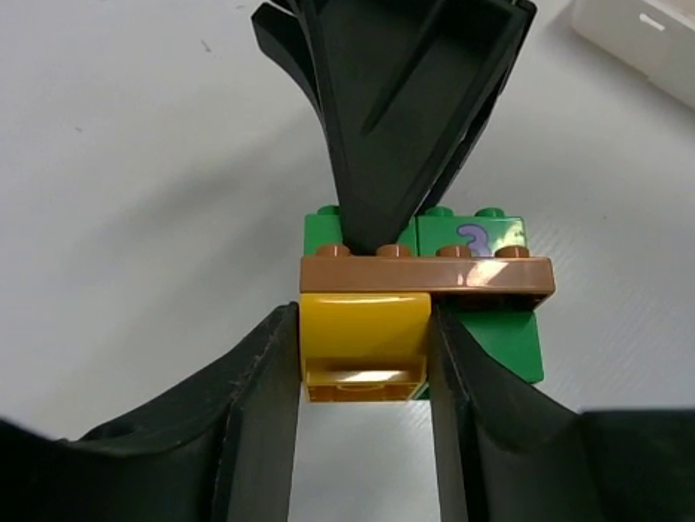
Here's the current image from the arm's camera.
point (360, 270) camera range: 140 mm.
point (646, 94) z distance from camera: 415 mm.
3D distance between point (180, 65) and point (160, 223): 125 mm.
